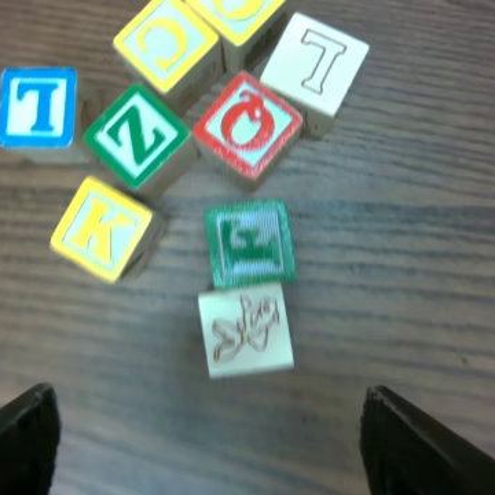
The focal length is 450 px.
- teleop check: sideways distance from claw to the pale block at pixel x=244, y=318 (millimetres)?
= 12 right
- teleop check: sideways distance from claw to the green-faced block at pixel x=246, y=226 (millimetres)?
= 13 right
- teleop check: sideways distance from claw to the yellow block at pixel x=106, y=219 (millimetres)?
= 37 left
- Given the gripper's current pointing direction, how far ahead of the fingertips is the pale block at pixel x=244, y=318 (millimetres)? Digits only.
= 60
